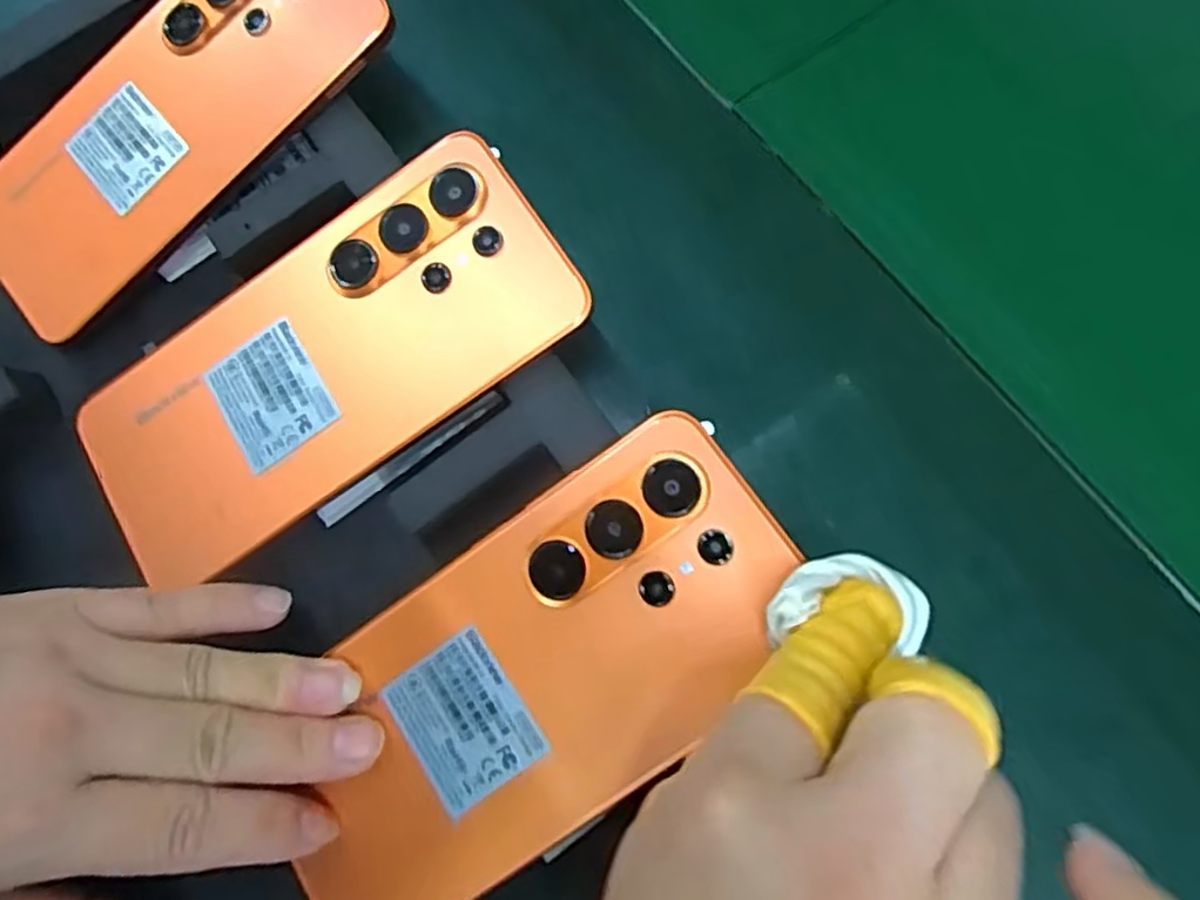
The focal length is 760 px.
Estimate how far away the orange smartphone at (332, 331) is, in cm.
24.5
